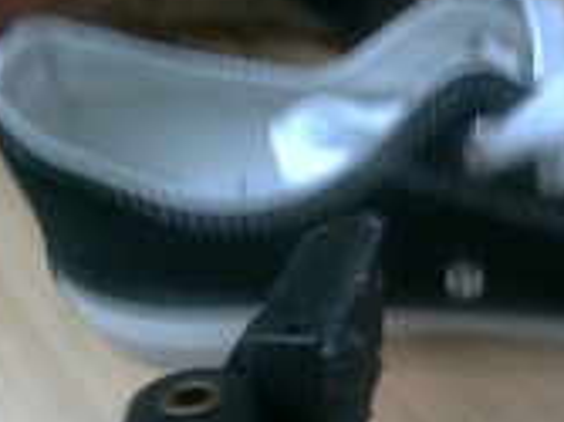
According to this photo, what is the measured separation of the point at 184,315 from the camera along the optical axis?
0.168 metres

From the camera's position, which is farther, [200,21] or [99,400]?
[200,21]

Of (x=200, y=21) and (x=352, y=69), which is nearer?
(x=352, y=69)

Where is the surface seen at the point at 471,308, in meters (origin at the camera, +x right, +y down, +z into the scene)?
(0.041, 0.021, 0.154)

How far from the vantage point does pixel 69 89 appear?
0.174 meters

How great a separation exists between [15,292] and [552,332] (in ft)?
0.491

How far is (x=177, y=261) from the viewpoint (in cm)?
15.9

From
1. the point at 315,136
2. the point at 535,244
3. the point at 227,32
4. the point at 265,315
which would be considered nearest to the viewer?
the point at 265,315

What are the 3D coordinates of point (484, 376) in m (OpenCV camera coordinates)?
(0.051, 0.042, 0.180)

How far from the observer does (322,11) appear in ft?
0.801

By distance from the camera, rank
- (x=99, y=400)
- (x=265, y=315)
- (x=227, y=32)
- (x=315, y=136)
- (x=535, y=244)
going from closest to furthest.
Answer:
(x=265, y=315) → (x=535, y=244) → (x=315, y=136) → (x=99, y=400) → (x=227, y=32)

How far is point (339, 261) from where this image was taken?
92 millimetres

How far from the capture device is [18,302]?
223 millimetres

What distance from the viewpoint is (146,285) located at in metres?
0.165

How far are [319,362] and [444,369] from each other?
0.390ft

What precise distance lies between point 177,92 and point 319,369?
0.116 metres

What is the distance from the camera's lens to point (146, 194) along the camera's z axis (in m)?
0.151

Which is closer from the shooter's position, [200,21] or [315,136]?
[315,136]

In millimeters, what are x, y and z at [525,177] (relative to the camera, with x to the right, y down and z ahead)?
(47, -7, 138)

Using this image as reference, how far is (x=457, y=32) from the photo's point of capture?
6.58 inches

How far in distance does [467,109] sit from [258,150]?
62 mm

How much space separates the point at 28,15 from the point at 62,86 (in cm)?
10.7

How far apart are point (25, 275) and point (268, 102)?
95 mm
